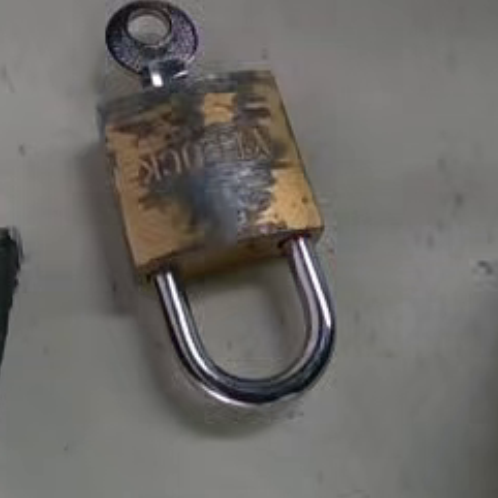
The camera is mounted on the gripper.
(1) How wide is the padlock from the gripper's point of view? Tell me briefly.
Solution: roughly 2.4 centimetres
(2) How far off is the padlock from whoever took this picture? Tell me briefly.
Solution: Estimated at 9.9 centimetres.
